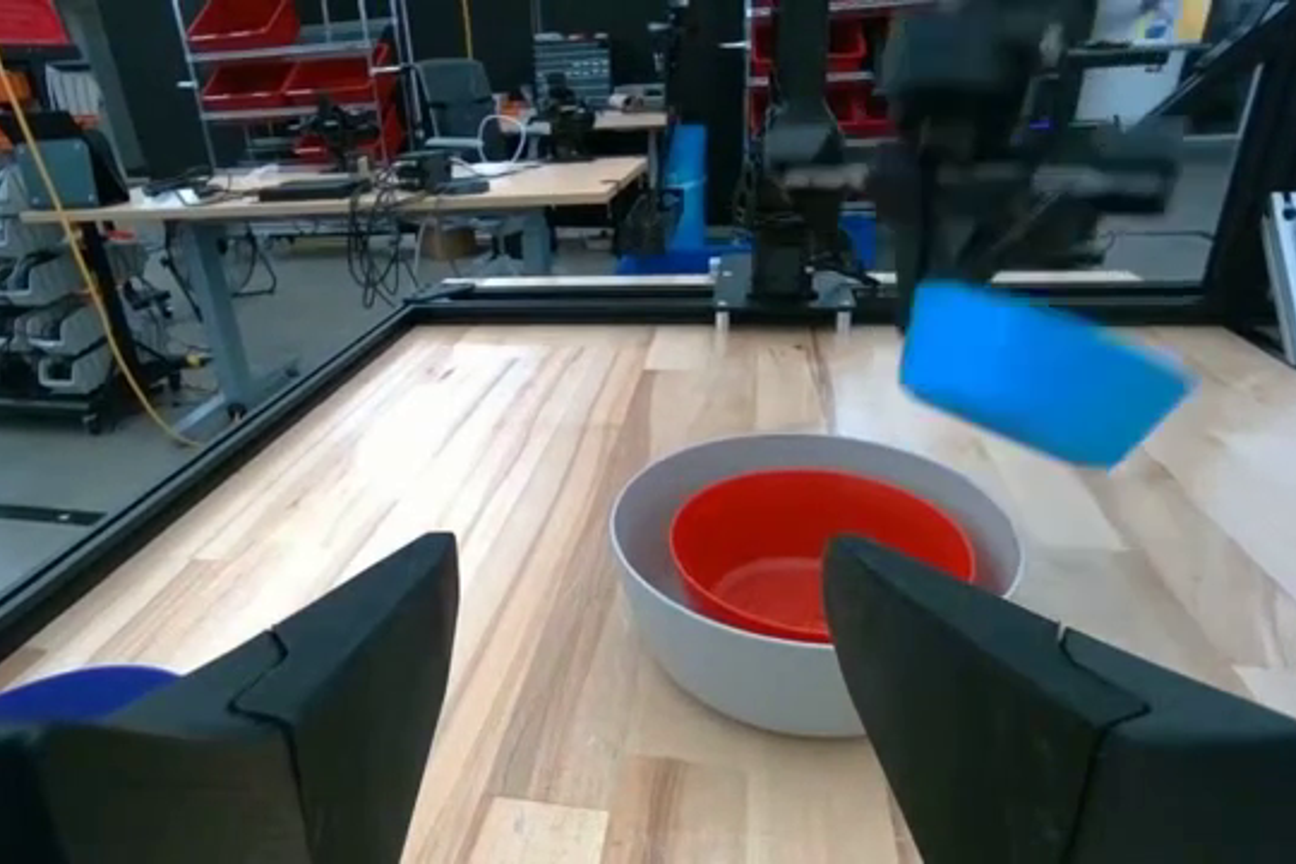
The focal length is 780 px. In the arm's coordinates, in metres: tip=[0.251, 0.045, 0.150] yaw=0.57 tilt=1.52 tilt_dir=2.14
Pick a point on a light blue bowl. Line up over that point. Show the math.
Light blue bowl: at (1018, 368)
Where the gripper would land: below the picture
Gap right in the picture ~ 0.153 m
Gap up in the picture ~ 0.182 m
Picture right, in the arm's axes = (cos(yaw), sin(yaw)) = (cos(0.57), sin(0.57)) = (0.842, 0.540)
Picture up, in the arm's axes = (-sin(yaw), cos(yaw)) = (-0.540, 0.842)
Move = gap right * picture right + gap up * picture up = 0.153 * (0.842, 0.540) + 0.182 * (-0.540, 0.842) = (0.031, 0.236) m
New position = tip + move = (0.251, 0.045) + (0.031, 0.236) = (0.282, 0.281) m
Distance to move = sqrt(0.031**2 + 0.236**2) = 0.238 m
Lined up to begin with (within 0.02 m)? 0.238 >= 0.02, so no
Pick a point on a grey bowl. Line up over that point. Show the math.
Grey bowl: at (764, 680)
Where the gripper would land: below the picture
Gap right in the picture ~ 0.048 m
Gap up in the picture ~ 0.119 m
Picture right, in the arm's axes = (cos(yaw), sin(yaw)) = (cos(0.57), sin(0.57)) = (0.842, 0.540)
Picture up, in the arm's axes = (-sin(yaw), cos(yaw)) = (-0.540, 0.842)
Move = gap right * picture right + gap up * picture up = 0.048 * (0.842, 0.540) + 0.119 * (-0.540, 0.842) = (-0.024, 0.126) m
New position = tip + move = (0.251, 0.045) + (-0.024, 0.126) = (0.227, 0.171) m
Distance to move = sqrt((-0.024)**2 + 0.126**2) = 0.128 m
Lined up to begin with (within 0.02 m)? 0.128 >= 0.02, so no
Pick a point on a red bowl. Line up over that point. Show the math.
Red bowl: at (757, 526)
Where the gripper would land: below the picture
Gap right in the picture ~ 0.071 m
Gap up in the picture ~ 0.236 m
Picture right, in the arm's axes = (cos(yaw), sin(yaw)) = (cos(0.57), sin(0.57)) = (0.842, 0.540)
Picture up, in the arm's axes = (-sin(yaw), cos(yaw)) = (-0.540, 0.842)
Move = gap right * picture right + gap up * picture up = 0.071 * (0.842, 0.540) + 0.236 * (-0.540, 0.842) = (-0.068, 0.237) m
New position = tip + move = (0.251, 0.045) + (-0.068, 0.237) = (0.183, 0.282) m
Distance to move = sqrt((-0.068)**2 + 0.237**2) = 0.247 m
Lined up to begin with (within 0.02 m)? 0.247 >= 0.02, so no
